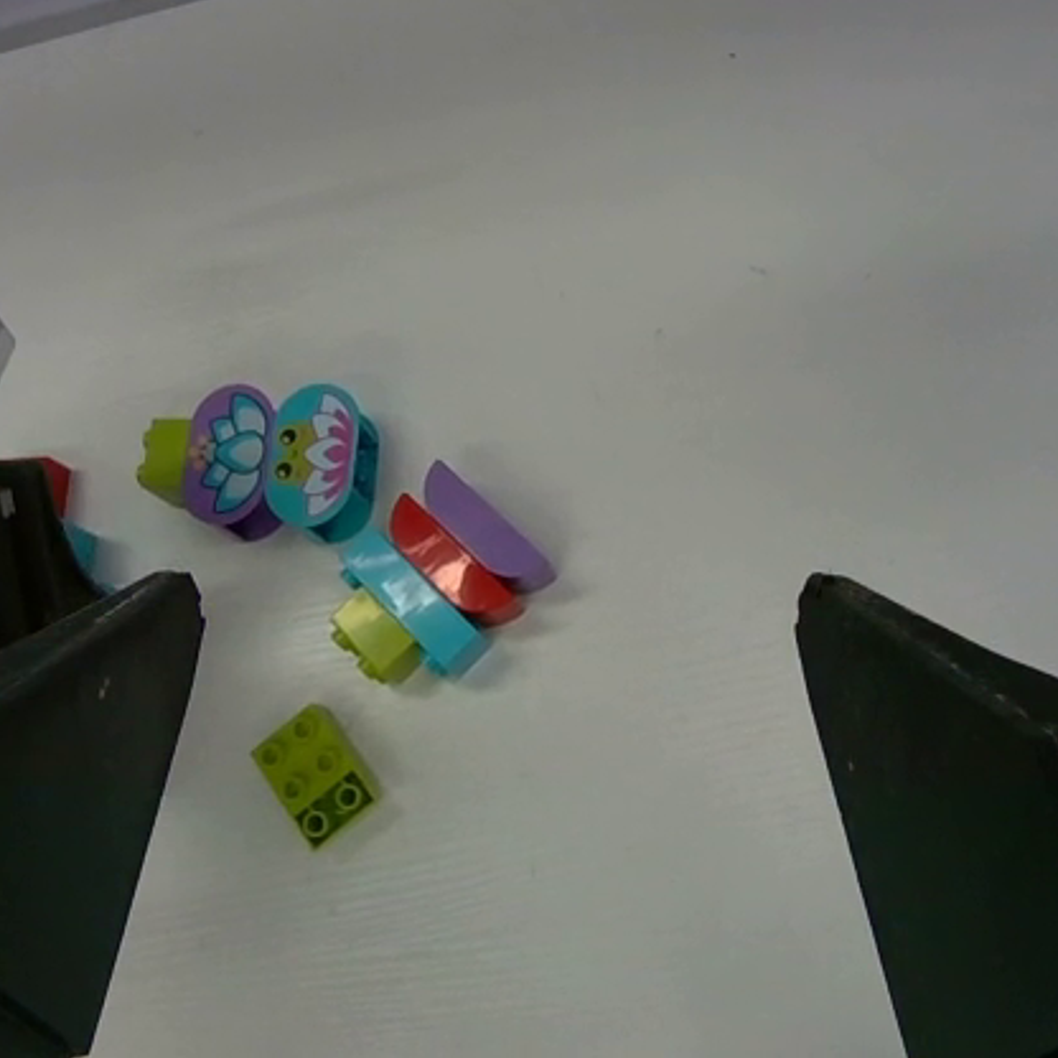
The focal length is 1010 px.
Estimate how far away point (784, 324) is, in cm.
43.3
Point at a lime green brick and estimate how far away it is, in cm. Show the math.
Location: (316, 776)
Opposite edges: (284, 726), (350, 822)
Span in pixels = √((350 - 284)² + (822 - 726)²) = 116 px
Real span ≈ 4.5 cm
Depth = focal length · real span / span in pixels = 1010 · 4.5 / 116 = 39.2 cm
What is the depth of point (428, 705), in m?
0.405
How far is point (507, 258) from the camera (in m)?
0.467
